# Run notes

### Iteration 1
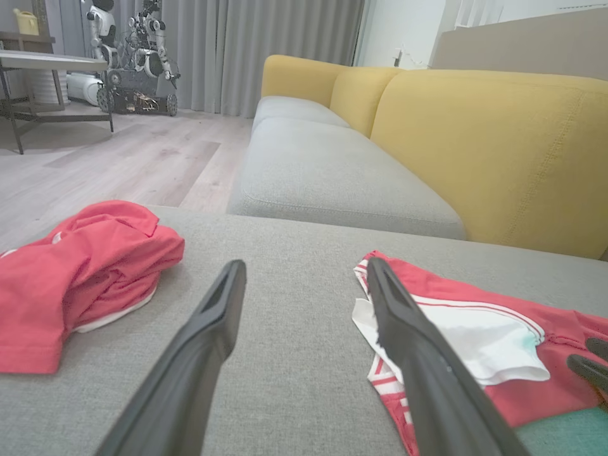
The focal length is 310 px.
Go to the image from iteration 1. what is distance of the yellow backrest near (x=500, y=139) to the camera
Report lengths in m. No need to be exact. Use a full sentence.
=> The yellow backrest near (x=500, y=139) is at a depth of 0.71 metres.

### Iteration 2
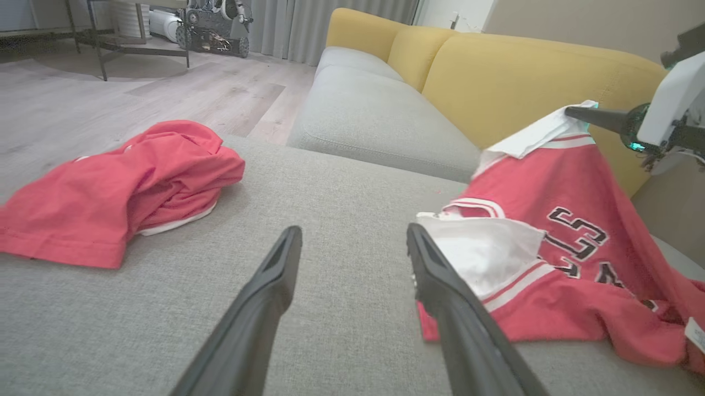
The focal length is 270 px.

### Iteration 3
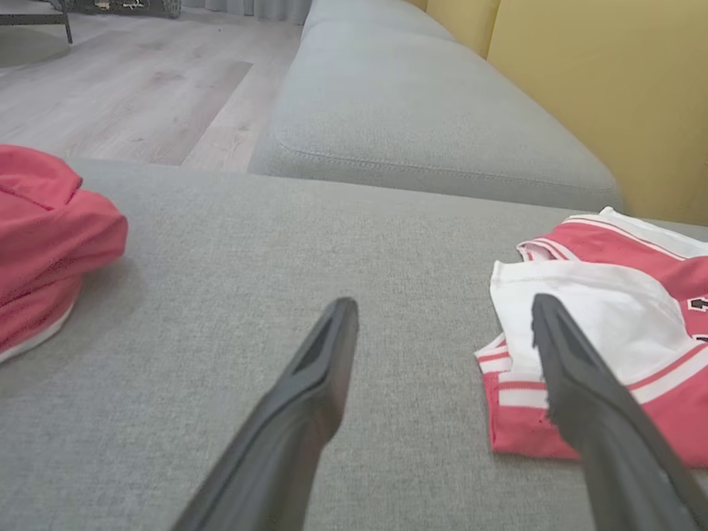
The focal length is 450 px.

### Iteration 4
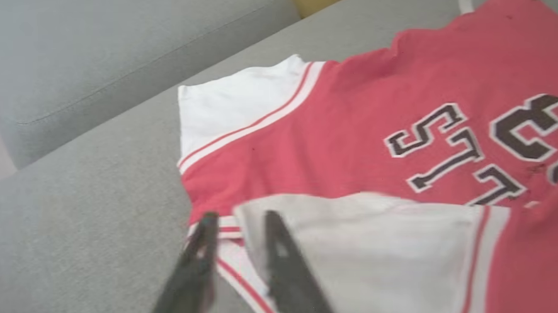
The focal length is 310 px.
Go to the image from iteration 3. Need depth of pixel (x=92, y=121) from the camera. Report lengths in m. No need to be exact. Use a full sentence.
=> The camera is separated from pixel (x=92, y=121) by 1.44 metres.

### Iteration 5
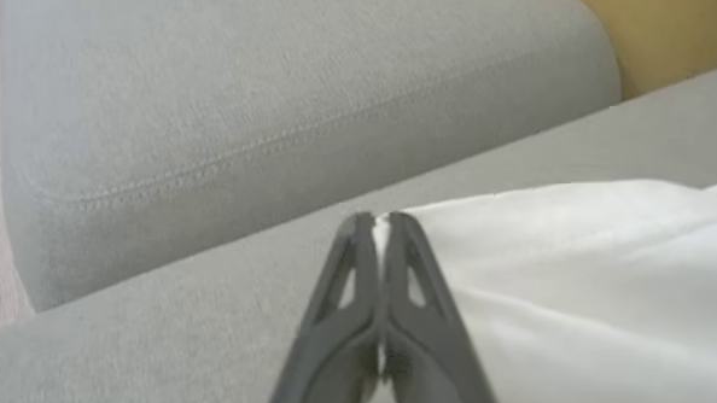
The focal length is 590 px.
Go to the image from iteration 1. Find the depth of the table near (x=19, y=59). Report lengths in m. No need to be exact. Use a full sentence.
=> Measured from the camera, the table near (x=19, y=59) is 1.42 metres away.
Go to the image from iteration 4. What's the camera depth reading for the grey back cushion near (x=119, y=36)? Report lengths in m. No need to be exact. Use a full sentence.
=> Looking through the camera, the grey back cushion near (x=119, y=36) is about 0.47 metres away.
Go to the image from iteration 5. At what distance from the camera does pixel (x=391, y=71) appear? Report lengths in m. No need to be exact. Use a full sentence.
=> From the lens, pixel (x=391, y=71) is about 0.48 metres away.
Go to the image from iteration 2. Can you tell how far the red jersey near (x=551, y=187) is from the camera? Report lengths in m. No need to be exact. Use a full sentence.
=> The range from the camera to the red jersey near (x=551, y=187) is 0.30 metres.
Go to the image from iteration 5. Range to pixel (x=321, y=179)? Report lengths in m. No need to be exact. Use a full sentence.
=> Looking through the camera, pixel (x=321, y=179) is about 0.46 metres away.
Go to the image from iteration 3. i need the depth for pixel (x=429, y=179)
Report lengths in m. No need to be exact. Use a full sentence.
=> The distance between the lens and pixel (x=429, y=179) is 0.59 metres.
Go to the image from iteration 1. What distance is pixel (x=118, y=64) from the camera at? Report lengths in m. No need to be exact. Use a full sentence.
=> Pixel (x=118, y=64) appears at a camera distance of 2.97 metres.
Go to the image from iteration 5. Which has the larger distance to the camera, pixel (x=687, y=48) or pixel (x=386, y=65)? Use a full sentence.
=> When pixel (x=687, y=48) and pixel (x=386, y=65) are compared by camera distance, the farther is pixel (x=687, y=48).
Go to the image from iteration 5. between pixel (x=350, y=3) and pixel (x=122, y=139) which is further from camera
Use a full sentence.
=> Between pixel (x=350, y=3) and pixel (x=122, y=139), the greater distance from the camera belongs to pixel (x=350, y=3).
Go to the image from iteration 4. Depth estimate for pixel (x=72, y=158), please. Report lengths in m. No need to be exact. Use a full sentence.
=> Judging by eye, pixel (x=72, y=158) is 0.28 metres from the camera.
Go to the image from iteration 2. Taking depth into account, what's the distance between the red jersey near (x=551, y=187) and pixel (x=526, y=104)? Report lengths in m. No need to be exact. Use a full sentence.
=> The distance of the red jersey near (x=551, y=187) from pixel (x=526, y=104) is about 0.54 metres.
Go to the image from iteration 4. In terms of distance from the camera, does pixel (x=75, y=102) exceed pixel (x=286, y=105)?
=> Yep
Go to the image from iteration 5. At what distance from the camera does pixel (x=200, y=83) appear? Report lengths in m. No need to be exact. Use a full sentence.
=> The distance from the camera to pixel (x=200, y=83) comes out to 0.46 metres.
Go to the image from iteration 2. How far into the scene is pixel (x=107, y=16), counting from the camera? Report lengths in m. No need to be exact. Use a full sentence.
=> From where the picture was taken, pixel (x=107, y=16) is about 2.26 metres away.
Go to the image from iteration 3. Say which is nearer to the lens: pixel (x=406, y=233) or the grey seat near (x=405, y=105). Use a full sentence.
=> Of the two, pixel (x=406, y=233) and the grey seat near (x=405, y=105), the one nearest the camera is pixel (x=406, y=233).
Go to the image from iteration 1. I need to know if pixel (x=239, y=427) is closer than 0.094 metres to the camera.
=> Nope
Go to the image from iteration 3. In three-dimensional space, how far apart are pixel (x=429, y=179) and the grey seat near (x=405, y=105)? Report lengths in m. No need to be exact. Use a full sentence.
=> The direct distance between pixel (x=429, y=179) and the grey seat near (x=405, y=105) works out to 0.17 metres.
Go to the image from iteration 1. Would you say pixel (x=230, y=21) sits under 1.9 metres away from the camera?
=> Nope
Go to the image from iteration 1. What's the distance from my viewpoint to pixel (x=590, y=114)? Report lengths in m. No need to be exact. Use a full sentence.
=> The depth at pixel (x=590, y=114) is 0.57 metres.
